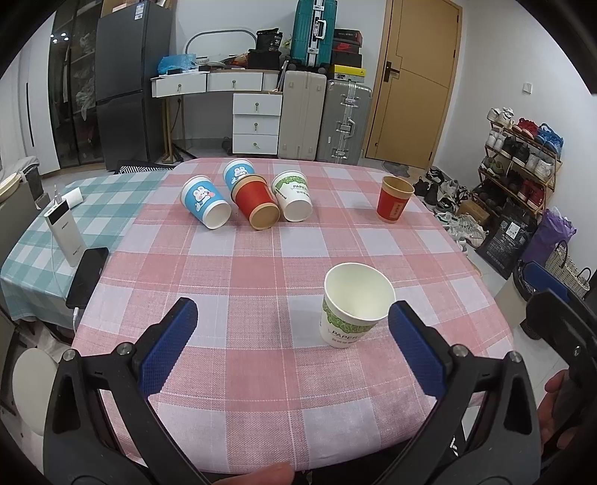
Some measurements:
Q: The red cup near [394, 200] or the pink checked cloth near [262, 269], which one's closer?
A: the pink checked cloth
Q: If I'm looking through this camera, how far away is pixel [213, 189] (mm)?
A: 386 millimeters
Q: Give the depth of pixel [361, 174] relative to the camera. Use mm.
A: 671 millimeters
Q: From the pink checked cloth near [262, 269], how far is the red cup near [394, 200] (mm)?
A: 297 millimeters
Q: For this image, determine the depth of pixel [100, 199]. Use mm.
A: 580 millimeters
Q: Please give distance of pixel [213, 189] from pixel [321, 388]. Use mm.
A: 350 millimeters
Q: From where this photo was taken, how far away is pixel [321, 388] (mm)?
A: 205 millimeters
